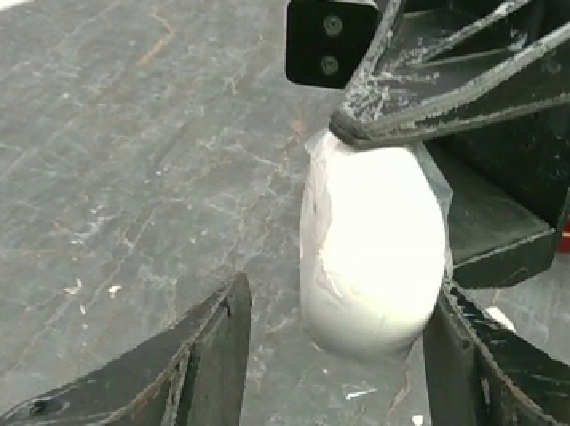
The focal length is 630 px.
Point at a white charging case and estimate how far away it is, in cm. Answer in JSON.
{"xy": [371, 243], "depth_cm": 11.4}
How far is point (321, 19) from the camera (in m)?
0.265
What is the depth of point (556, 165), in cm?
18.6
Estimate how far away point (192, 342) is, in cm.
10.2
